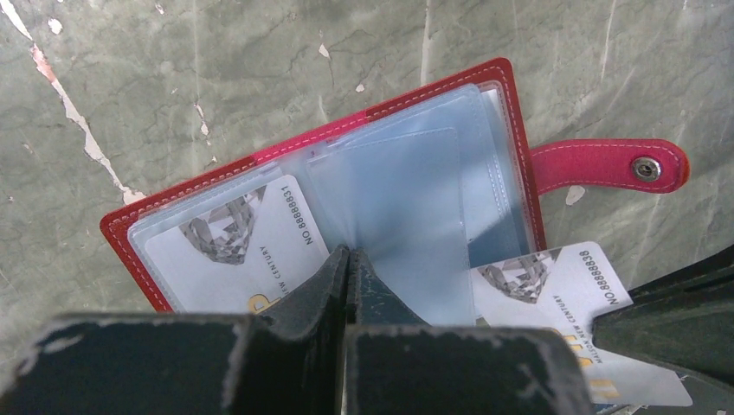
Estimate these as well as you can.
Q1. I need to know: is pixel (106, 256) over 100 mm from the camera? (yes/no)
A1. yes

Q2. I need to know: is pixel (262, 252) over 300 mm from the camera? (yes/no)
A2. no

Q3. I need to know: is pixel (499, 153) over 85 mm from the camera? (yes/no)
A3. yes

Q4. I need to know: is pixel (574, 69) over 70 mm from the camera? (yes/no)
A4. yes

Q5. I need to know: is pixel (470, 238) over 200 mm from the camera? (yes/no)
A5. no

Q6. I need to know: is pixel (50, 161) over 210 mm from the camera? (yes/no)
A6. no

